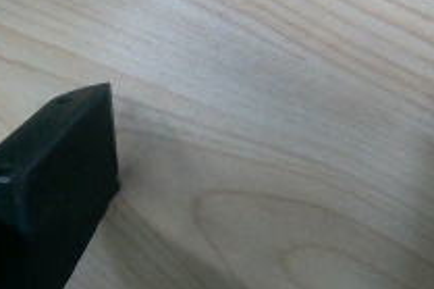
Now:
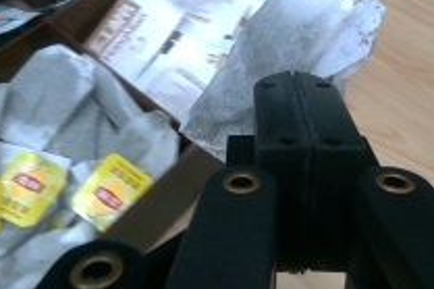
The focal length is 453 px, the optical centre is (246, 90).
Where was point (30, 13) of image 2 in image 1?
out of view
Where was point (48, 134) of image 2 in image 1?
out of view
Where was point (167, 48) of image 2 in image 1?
out of view
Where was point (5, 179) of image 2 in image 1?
out of view
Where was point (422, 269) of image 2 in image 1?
on the gripper
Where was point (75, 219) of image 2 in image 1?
out of view
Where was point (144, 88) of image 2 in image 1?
out of view
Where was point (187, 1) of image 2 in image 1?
out of view
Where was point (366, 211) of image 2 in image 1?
on the gripper
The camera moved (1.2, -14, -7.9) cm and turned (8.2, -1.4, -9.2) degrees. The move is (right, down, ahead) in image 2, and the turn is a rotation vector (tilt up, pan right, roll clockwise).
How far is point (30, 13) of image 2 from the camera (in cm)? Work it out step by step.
Same point in image 1: out of view, so can't triangulate
Depth ≈ 26.2 cm
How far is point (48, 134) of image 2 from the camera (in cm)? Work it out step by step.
Same point in image 1: out of view, so can't triangulate
Depth ≈ 23.1 cm
